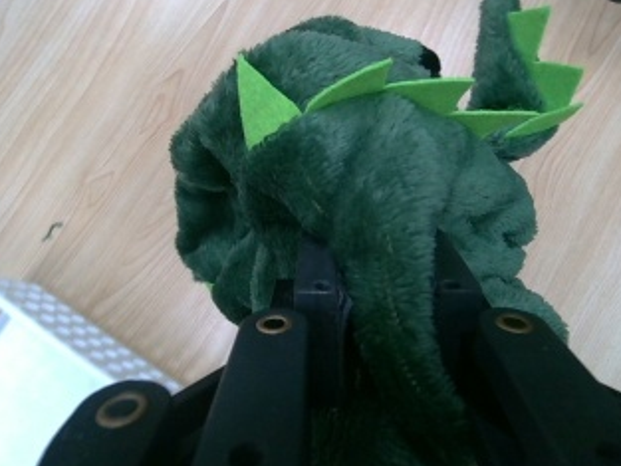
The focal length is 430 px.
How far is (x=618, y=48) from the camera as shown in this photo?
308mm

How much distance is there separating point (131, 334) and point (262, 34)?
0.826ft

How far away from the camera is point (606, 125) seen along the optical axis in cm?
30.0

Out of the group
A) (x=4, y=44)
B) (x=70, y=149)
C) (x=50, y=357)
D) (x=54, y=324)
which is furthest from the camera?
(x=4, y=44)

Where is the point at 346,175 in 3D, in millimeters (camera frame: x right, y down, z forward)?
(7, -11, 79)

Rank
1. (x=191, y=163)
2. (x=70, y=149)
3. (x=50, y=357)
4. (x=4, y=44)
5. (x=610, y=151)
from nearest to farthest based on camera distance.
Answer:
(x=191, y=163) → (x=610, y=151) → (x=50, y=357) → (x=70, y=149) → (x=4, y=44)

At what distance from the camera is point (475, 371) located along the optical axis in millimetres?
71

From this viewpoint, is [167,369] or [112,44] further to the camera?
[112,44]

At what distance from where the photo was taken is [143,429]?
0.056m

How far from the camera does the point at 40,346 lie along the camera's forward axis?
321 millimetres

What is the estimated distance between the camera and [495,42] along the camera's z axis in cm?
9.9

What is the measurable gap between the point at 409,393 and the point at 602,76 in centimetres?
33.8

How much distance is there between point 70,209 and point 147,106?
10.1 cm

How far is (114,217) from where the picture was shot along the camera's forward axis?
13.17 inches

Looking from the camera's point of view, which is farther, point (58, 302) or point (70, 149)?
point (70, 149)

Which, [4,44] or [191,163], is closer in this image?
[191,163]

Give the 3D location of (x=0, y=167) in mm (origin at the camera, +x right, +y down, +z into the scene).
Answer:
(-250, -53, 355)

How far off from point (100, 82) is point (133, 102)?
3.6 centimetres

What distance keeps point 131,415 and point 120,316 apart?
0.949 ft

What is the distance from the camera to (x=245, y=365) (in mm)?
62

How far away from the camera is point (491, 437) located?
0.206 feet

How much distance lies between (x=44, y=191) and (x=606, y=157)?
423 mm

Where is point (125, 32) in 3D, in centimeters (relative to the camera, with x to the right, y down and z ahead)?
(-15.3, -16.7, 36.2)
